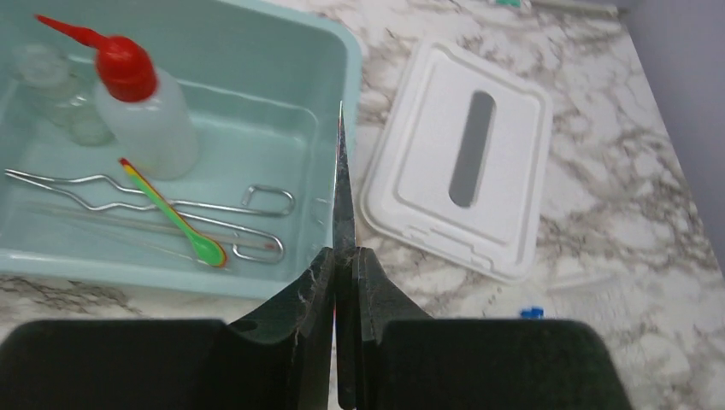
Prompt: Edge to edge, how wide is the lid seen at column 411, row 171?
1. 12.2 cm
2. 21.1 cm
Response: 2. 21.1 cm

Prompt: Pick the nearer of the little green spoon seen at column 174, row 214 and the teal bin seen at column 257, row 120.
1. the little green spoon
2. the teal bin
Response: 1. the little green spoon

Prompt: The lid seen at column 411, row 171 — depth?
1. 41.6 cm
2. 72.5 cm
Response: 1. 41.6 cm

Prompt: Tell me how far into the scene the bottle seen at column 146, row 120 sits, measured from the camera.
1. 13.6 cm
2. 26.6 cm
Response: 2. 26.6 cm

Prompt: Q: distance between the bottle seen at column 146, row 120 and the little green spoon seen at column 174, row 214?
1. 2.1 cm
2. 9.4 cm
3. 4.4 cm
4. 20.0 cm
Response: 2. 9.4 cm

